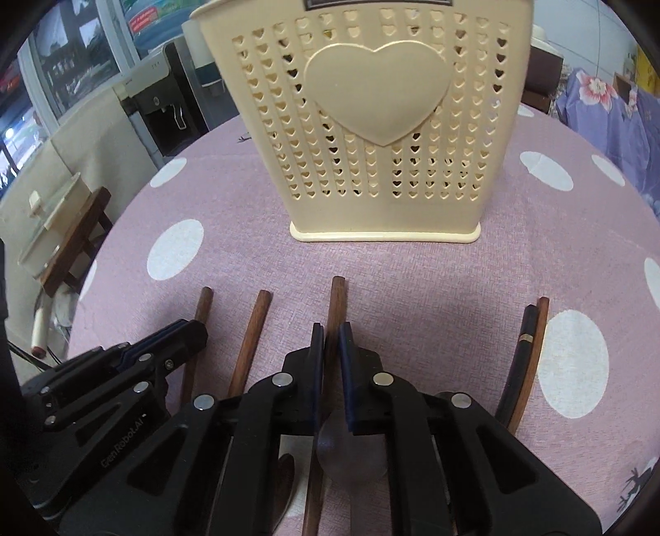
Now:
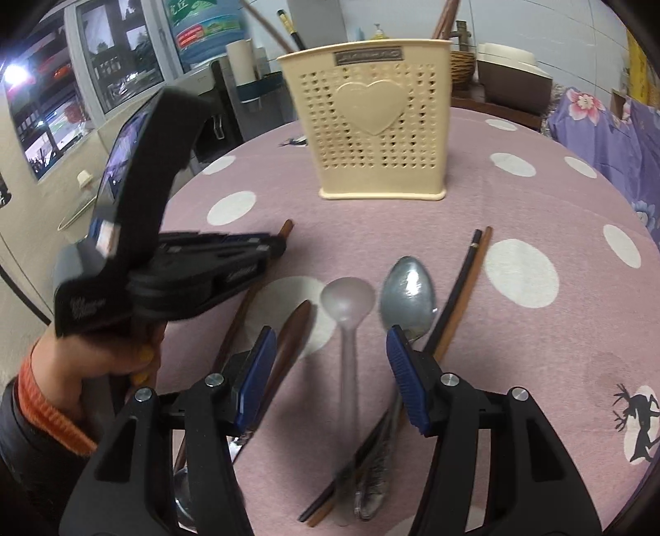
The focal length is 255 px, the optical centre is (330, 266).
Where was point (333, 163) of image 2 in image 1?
[307, 191]
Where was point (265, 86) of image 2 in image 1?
hidden
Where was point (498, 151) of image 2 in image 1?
[527, 148]
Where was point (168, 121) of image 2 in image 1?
moved
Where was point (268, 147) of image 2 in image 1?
[225, 144]
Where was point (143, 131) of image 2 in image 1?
moved
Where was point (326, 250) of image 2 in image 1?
hidden
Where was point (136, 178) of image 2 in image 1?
moved
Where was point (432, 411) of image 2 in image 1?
on the gripper
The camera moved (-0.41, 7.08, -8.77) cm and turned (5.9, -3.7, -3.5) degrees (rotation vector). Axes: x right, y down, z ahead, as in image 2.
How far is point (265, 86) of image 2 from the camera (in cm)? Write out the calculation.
Same point in image 1: hidden, so can't triangulate
Estimated depth: about 68.0 cm
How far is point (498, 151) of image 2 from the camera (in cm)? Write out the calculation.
Same point in image 1: (527, 148)
Lens distortion: too large to triangulate
Estimated depth: about 28.9 cm
